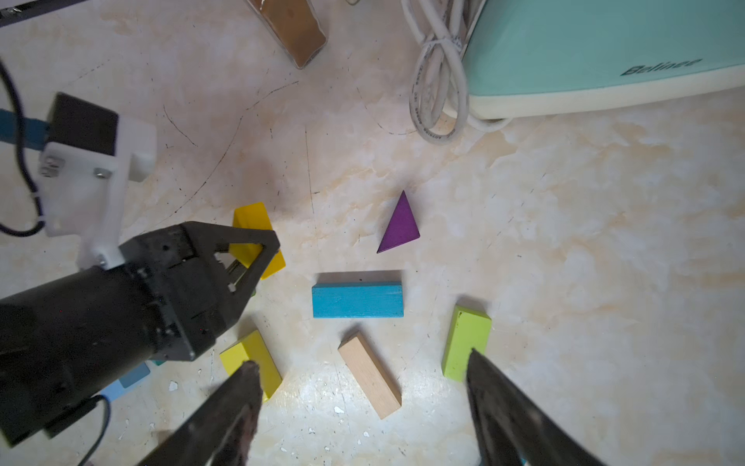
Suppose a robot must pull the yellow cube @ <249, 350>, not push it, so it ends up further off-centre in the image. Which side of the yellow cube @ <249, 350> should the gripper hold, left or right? left
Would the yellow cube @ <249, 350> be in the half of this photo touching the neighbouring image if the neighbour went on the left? yes
